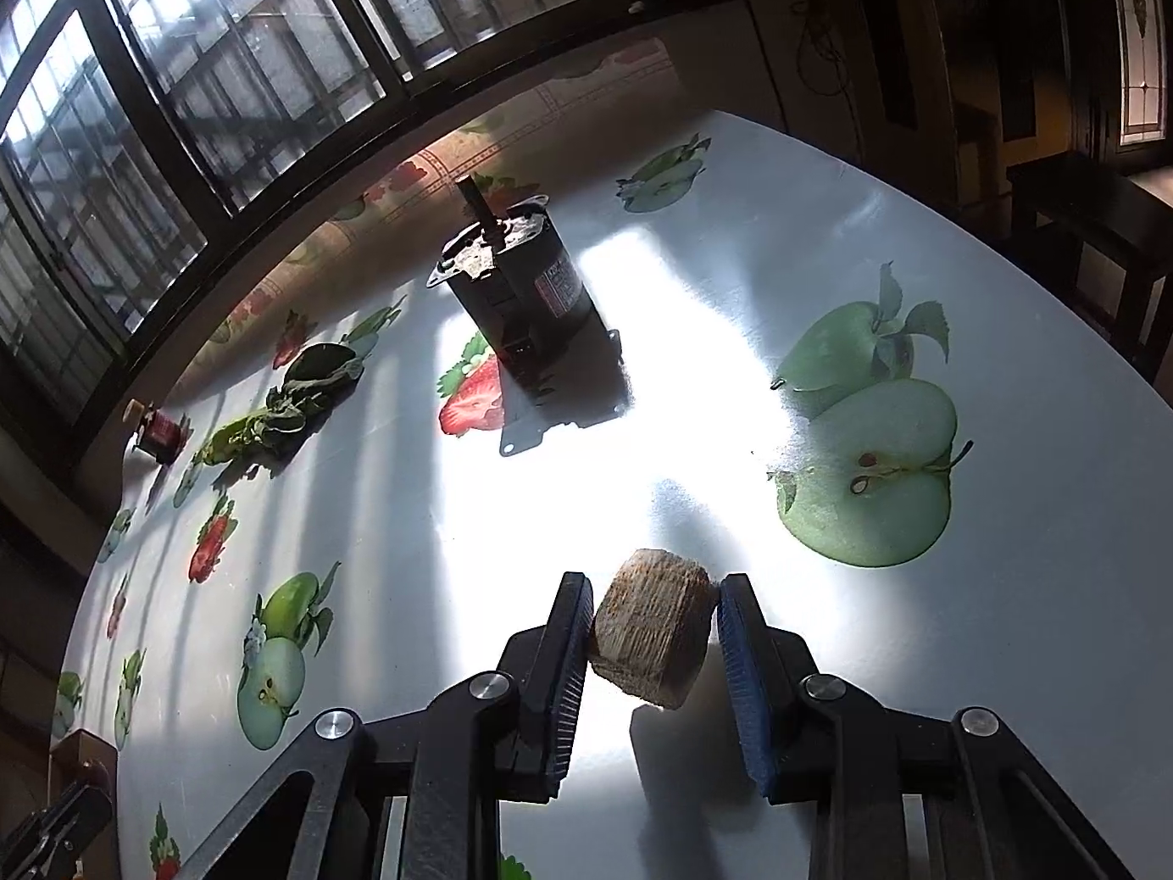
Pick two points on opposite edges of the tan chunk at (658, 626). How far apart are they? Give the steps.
Physical size ≈ 2.4 cm
Edge pixels: (601, 603), (706, 646)
Size in pixels = √((706 - 601)² + (646 - 603)²) = 113 px
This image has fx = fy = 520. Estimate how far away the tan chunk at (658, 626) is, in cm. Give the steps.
Depth = focal length × physical size / size in pixels = 520 × 2.4 / 113 = 11.0 cm
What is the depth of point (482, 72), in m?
0.869
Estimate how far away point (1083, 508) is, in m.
0.087
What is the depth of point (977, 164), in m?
0.816
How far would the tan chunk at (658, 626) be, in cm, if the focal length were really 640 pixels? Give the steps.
Depth = focal length × physical size / size in pixels = 640 × 2.4 / 113 = 13.6 cm
